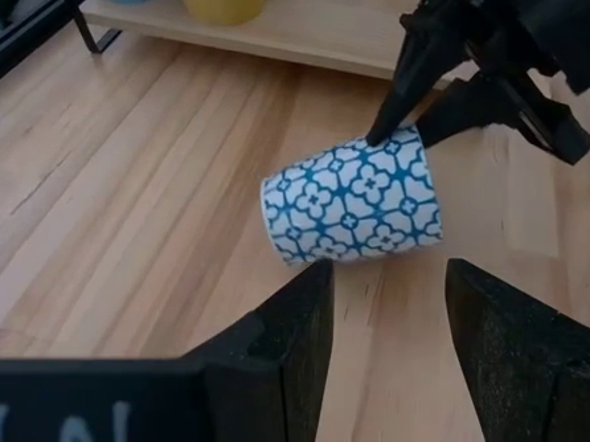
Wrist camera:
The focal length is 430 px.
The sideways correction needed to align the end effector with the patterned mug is 15 millimeters left.
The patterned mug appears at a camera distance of 256 millimeters.
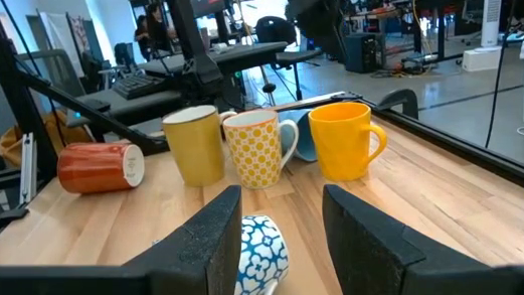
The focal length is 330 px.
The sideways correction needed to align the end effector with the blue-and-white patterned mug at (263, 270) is 5 millimeters left.
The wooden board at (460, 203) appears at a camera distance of 385 millimeters.
